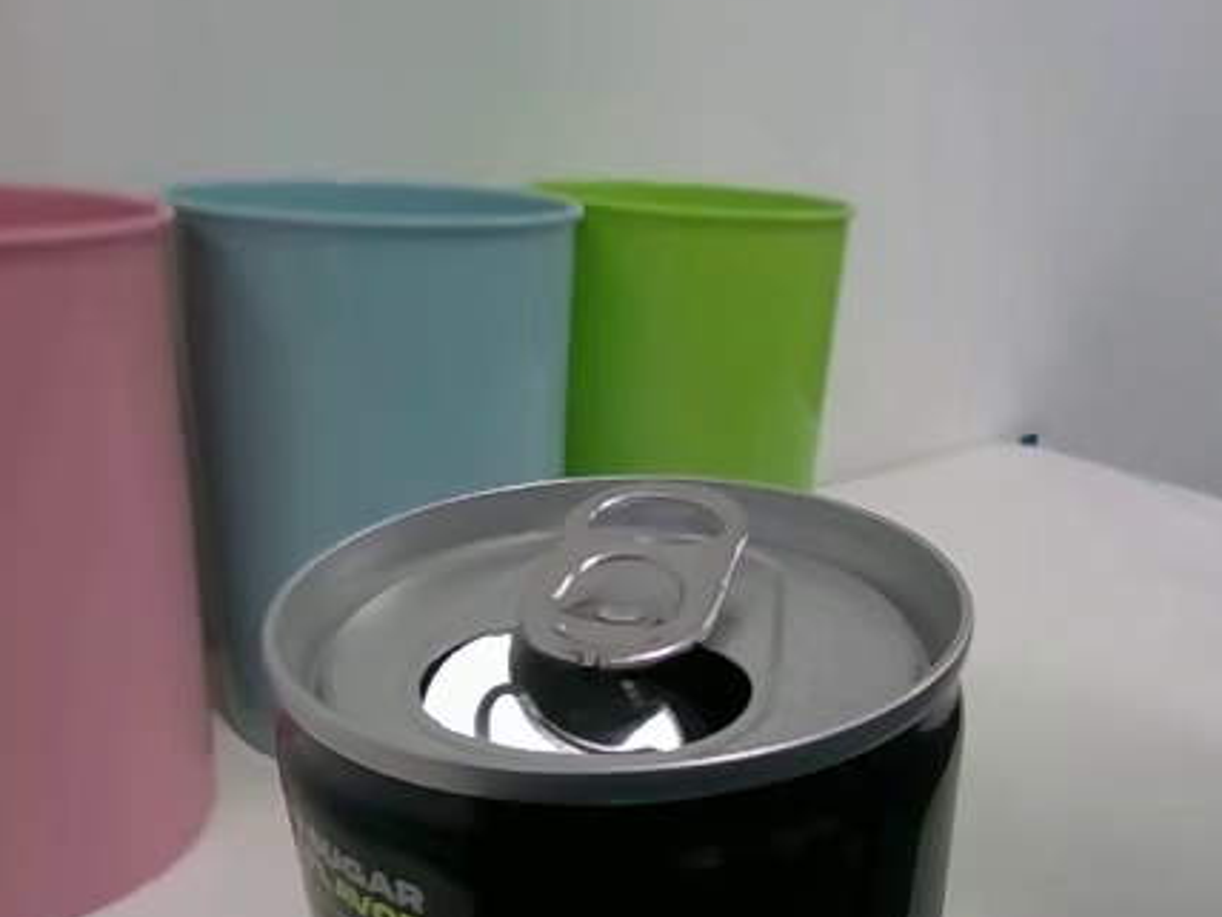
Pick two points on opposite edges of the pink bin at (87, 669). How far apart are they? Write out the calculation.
Actual size ≈ 25.6 cm
Opposite edges: (91, 195), (91, 909)
Size in pixels = 909 − 195 = 714 px
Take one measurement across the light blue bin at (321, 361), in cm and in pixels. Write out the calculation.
Actual size ≈ 14.6 cm
Opposite edges: (201, 468), (565, 438)
Size in pixels = √((565 − 201)² + (468 − 438)²) = 365 px
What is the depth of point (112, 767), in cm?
37.5
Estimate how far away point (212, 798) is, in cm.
43.8
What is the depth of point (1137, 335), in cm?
109.8
